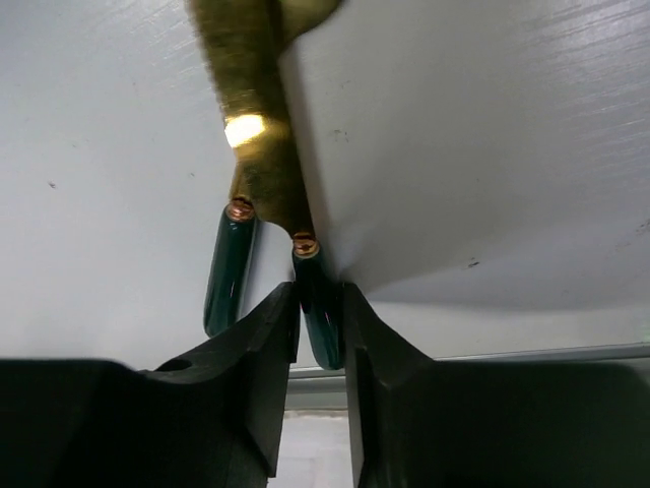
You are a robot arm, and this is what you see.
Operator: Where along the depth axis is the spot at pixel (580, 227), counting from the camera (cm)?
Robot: around 10.9 centimeters
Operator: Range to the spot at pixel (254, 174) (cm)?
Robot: around 10.6 centimeters
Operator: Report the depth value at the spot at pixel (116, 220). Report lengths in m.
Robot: around 0.140 meters
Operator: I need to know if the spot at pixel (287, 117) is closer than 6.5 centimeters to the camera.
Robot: no
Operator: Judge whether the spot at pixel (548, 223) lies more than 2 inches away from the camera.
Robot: yes
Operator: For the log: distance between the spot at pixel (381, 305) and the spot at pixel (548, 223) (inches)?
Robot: around 2.6 inches
